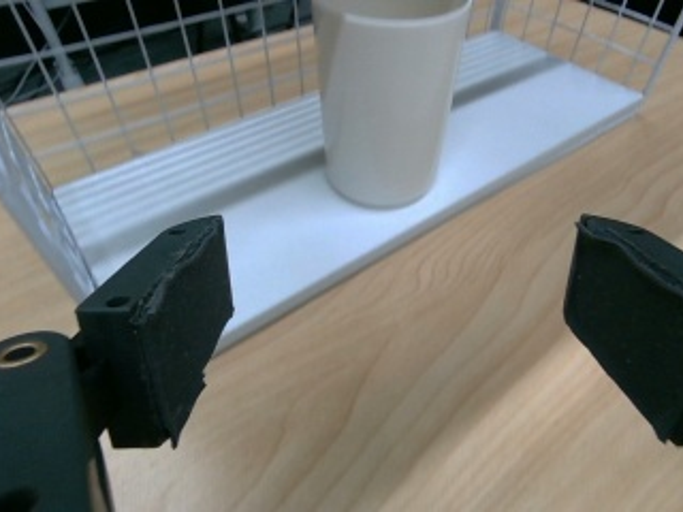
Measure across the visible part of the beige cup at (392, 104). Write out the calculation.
Actual span: about 6.3 cm
Edges: (321, 104), (451, 104)
Apparent span = 451 - 321 = 130 px
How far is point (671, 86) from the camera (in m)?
0.414
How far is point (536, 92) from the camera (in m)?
0.356
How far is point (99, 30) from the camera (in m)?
1.788
